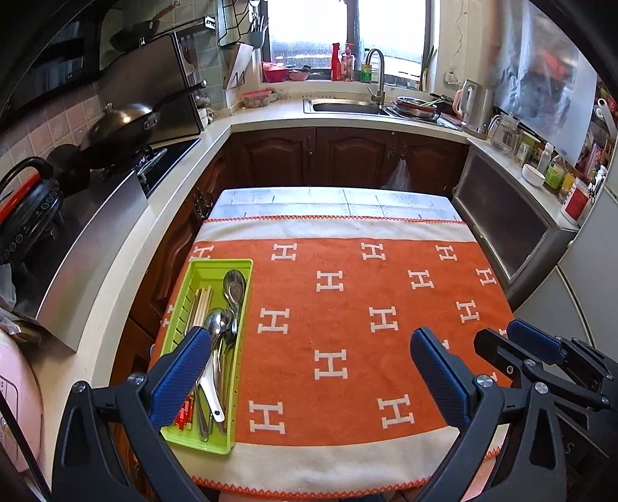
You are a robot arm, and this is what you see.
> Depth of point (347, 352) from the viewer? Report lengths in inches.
12.8 inches
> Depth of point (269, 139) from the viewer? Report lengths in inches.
34.3 inches
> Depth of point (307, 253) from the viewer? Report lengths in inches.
18.0 inches
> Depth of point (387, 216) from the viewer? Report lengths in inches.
21.2 inches
